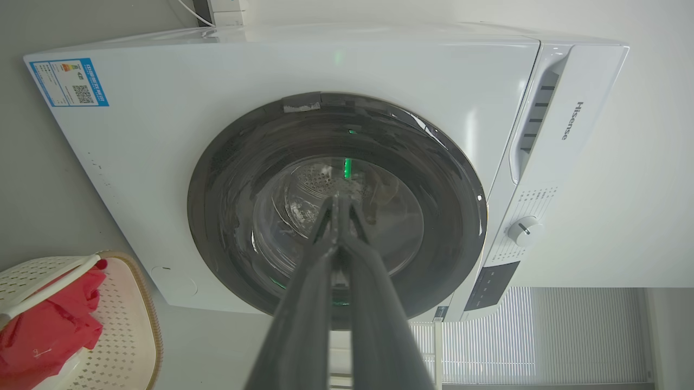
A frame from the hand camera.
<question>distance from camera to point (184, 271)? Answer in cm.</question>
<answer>Its depth is about 59.1 centimeters.</answer>
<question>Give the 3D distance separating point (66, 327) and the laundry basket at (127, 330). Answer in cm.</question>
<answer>Roughly 11.8 centimeters in a straight line.</answer>
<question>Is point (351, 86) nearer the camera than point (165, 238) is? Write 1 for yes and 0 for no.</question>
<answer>1</answer>
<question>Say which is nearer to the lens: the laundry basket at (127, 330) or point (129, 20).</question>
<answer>The laundry basket at (127, 330).</answer>
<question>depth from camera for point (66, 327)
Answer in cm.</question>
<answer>I'd estimate 37.0 centimeters.</answer>
